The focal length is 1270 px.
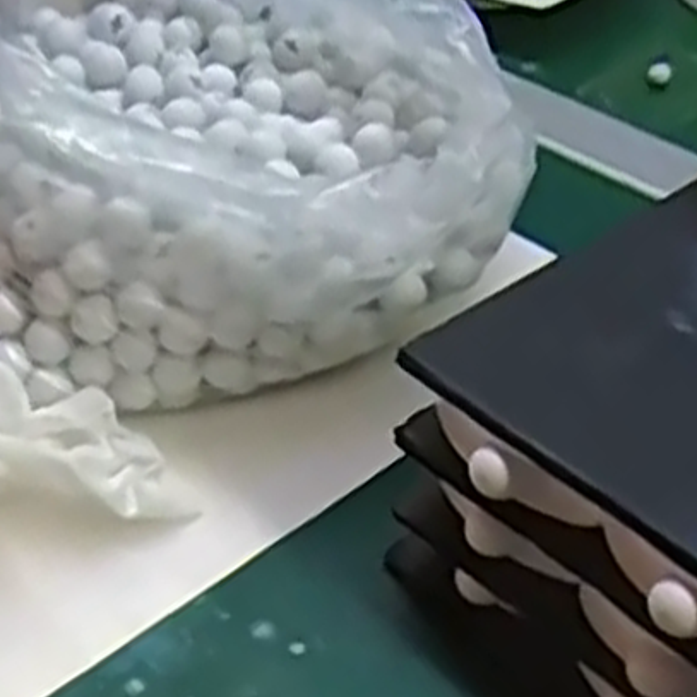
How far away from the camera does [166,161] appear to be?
42.1 centimetres

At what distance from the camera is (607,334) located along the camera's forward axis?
1.174ft

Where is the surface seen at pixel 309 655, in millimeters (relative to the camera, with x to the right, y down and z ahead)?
(-12, 93, 377)

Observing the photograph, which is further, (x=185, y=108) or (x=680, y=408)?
(x=185, y=108)

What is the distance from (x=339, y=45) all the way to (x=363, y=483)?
0.209 m

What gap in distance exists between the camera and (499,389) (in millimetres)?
334

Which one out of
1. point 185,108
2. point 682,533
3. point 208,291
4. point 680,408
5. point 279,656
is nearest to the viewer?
point 682,533

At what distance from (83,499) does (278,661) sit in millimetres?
82

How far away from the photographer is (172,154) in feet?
1.396

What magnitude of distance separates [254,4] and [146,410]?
0.206 metres

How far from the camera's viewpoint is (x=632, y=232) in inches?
15.97

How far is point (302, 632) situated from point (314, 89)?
231 millimetres

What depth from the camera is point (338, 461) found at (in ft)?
1.442

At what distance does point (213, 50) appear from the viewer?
53.0 centimetres

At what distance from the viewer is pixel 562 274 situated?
38.1 cm

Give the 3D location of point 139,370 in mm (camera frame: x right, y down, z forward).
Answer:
(-72, 8, 437)

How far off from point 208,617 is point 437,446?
9.0 centimetres

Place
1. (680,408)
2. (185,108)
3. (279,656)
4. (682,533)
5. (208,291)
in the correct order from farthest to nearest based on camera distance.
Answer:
1. (185,108)
2. (208,291)
3. (279,656)
4. (680,408)
5. (682,533)

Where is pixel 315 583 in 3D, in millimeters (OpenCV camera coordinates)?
(-10, 75, 402)

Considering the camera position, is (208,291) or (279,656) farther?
(208,291)

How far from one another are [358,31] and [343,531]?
226 millimetres

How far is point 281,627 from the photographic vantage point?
384 millimetres

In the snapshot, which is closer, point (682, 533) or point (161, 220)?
point (682, 533)
